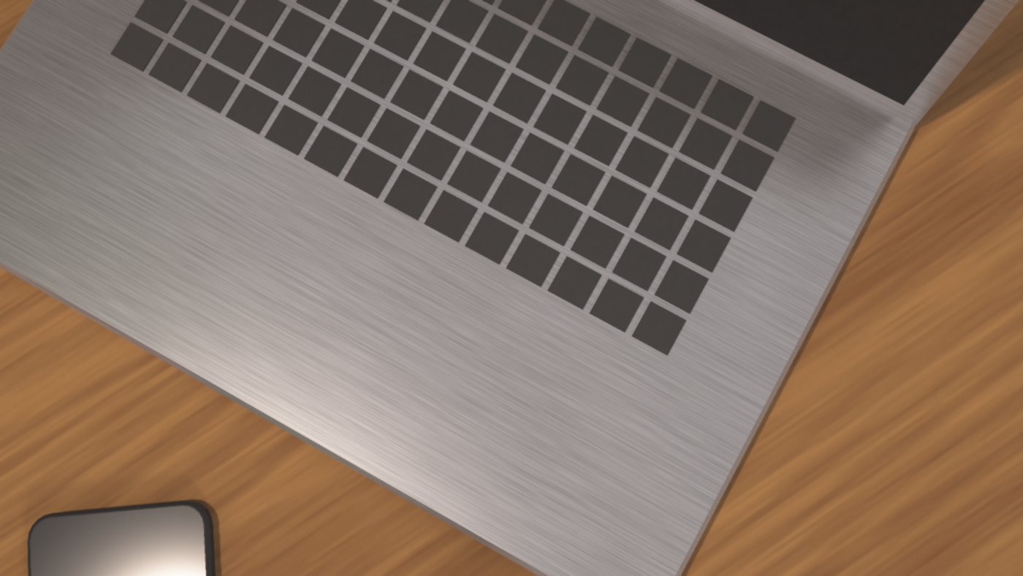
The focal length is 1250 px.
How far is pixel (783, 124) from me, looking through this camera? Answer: 20in
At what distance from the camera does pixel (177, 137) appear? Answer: 20in
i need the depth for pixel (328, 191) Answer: 20in
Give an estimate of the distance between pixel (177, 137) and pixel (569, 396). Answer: 8in
